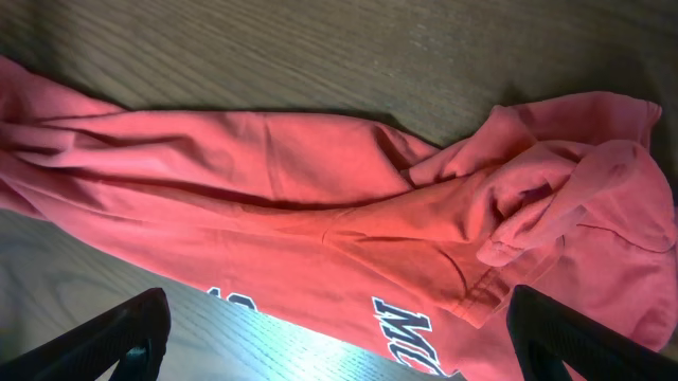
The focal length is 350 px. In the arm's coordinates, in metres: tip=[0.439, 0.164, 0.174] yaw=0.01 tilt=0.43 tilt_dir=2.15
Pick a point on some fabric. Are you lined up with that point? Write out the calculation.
Fabric: at (371, 234)
Going straight down, the gripper lands at: (388, 226)
Error right in the image ≈ -0.013 m
Error up in the image ≈ -0.008 m
Image right, in the arm's axes = (cos(yaw), sin(yaw)) = (cos(0.01), sin(0.01)) = (1.000, 0.010)
Image up, in the arm's axes = (-sin(yaw), cos(yaw)) = (-0.010, 1.000)
Move = error right * image right + error up * image up = -0.013 * (1.000, 0.010) + (-0.008) * (-0.010, 1.000) = (-0.013, -0.008) m
Target = tip + move = (0.439, 0.164) + (-0.013, -0.008) = (0.426, 0.156) m
Length of the move = sqrt((-0.013)^2 + (-0.008)^2) = 0.015 m
Lined up (within 0.02 m)? 0.015 < 0.02, so yes
